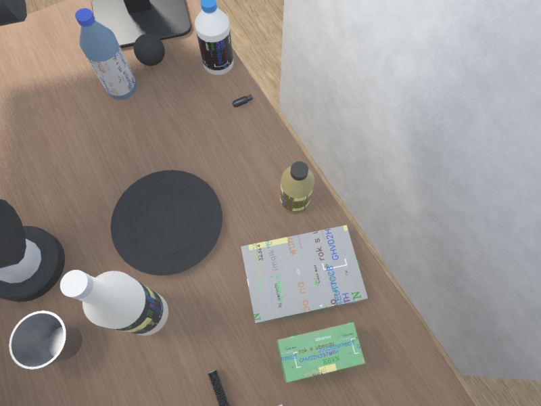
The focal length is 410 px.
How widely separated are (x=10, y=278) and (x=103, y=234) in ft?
0.546

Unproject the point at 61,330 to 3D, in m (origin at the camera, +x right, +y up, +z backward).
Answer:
(-0.368, -0.224, -0.726)

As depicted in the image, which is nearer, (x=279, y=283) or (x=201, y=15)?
(x=279, y=283)

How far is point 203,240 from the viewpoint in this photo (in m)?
0.780

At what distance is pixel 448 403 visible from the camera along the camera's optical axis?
692 millimetres

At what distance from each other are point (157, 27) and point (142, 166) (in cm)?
35.8

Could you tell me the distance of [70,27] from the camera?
97.8cm

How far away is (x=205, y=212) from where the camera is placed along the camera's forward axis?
802 millimetres

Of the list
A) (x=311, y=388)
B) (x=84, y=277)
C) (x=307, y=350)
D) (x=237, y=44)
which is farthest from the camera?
(x=237, y=44)

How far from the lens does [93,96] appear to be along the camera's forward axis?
0.908m

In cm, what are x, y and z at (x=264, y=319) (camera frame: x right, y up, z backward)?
(-1.0, -20.0, -71.1)

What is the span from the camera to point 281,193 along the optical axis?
0.759m

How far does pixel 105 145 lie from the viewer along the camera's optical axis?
0.864 metres

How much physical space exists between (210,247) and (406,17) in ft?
2.178

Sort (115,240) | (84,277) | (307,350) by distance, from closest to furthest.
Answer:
(84,277) → (307,350) → (115,240)

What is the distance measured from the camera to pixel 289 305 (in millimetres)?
720

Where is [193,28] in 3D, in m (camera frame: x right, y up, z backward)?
(-0.184, 0.415, -0.979)

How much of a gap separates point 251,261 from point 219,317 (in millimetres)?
115

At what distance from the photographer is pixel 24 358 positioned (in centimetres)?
64.4

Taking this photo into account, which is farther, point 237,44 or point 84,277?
point 237,44

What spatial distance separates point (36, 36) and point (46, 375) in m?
0.753

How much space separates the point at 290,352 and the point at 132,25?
80.8 centimetres

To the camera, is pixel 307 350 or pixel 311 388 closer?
pixel 307 350
